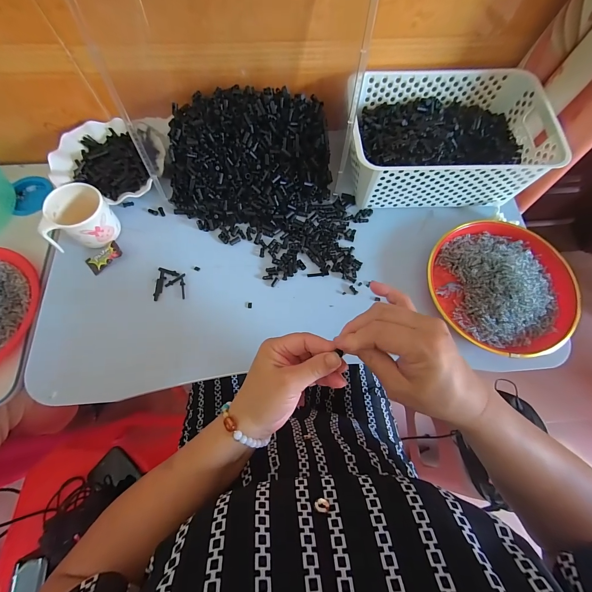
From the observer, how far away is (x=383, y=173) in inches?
16.11

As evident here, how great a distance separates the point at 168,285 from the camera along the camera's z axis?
1.437ft

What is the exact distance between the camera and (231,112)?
17.57 inches

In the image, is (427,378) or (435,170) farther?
(435,170)

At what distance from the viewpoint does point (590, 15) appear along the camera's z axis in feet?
1.252

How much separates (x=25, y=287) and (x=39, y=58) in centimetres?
36.3

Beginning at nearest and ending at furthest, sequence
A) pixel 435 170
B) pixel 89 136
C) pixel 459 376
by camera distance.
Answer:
1. pixel 459 376
2. pixel 435 170
3. pixel 89 136

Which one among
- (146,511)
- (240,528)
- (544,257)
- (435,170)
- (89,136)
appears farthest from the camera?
(89,136)

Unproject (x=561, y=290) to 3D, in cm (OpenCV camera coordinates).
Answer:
(42.2, -0.9, 44.3)

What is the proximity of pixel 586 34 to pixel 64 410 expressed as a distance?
1373mm

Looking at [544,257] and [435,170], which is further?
[544,257]

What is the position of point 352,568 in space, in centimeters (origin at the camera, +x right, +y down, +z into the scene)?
(3.8, 18.1, 18.5)

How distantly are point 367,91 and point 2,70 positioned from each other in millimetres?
588

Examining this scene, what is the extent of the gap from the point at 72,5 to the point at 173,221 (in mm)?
262

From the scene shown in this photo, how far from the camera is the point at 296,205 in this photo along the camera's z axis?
0.493 m

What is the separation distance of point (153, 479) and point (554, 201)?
6.366 ft

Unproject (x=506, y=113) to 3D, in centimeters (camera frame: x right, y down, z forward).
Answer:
(37.9, -32.8, 50.1)

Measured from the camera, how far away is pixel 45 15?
1.240ft

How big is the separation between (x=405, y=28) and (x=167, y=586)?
27.39 inches

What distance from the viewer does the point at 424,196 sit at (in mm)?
470

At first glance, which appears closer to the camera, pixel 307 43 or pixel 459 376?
pixel 459 376

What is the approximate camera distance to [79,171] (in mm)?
479

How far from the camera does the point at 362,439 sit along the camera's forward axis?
37.5 centimetres
